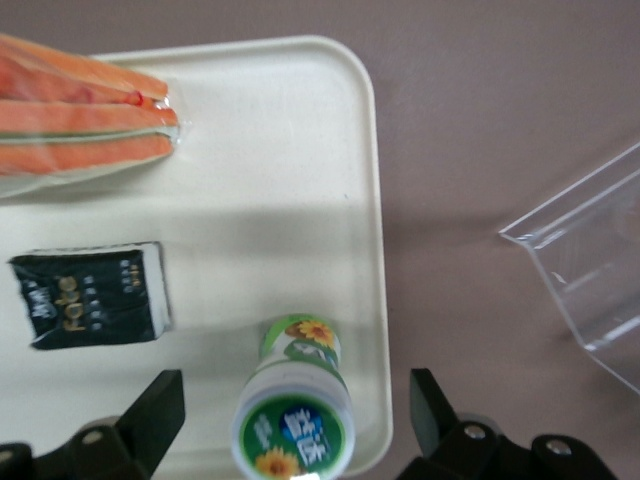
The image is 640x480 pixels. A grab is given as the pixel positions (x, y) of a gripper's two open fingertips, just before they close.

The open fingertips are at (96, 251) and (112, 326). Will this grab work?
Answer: No

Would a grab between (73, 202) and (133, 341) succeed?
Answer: No

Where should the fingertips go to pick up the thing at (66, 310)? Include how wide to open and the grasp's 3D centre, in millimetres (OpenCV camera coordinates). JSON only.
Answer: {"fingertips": [[92, 227], [115, 347]], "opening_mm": 75, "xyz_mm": [-132, 29, 229]}

